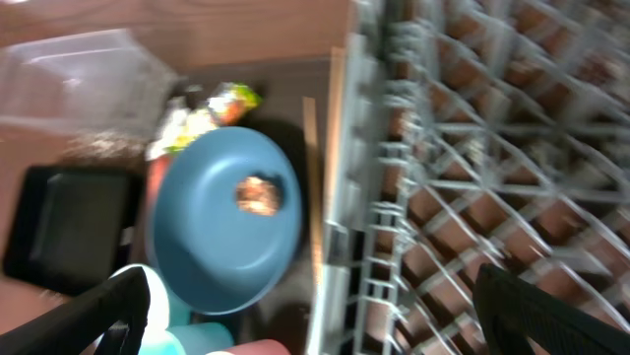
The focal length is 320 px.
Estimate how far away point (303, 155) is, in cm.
37.1
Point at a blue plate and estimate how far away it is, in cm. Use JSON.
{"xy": [223, 248], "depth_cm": 39.0}
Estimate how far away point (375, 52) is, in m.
0.296
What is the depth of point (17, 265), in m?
0.527
